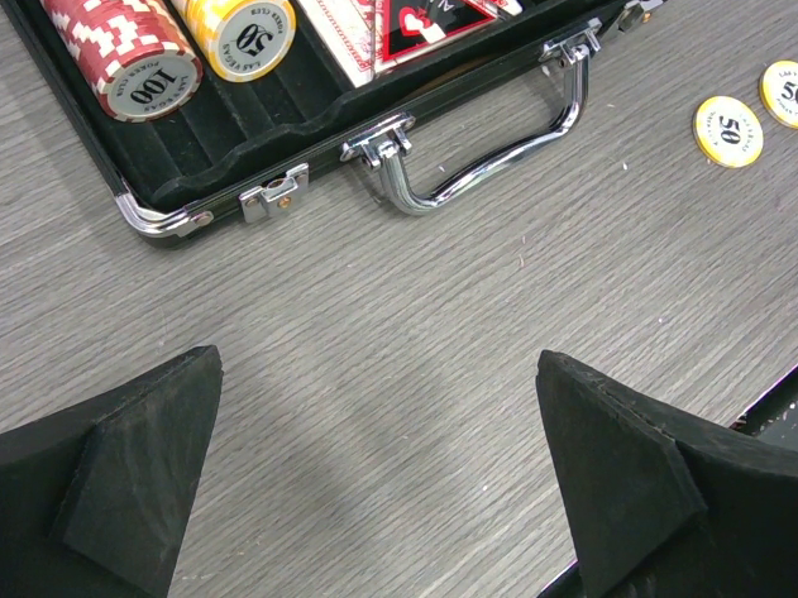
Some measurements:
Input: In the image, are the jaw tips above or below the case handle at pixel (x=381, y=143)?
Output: below
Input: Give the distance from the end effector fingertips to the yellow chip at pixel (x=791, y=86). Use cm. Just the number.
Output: 30.2
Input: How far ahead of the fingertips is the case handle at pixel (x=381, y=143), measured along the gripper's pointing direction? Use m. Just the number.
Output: 0.100
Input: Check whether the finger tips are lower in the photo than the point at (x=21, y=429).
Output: no
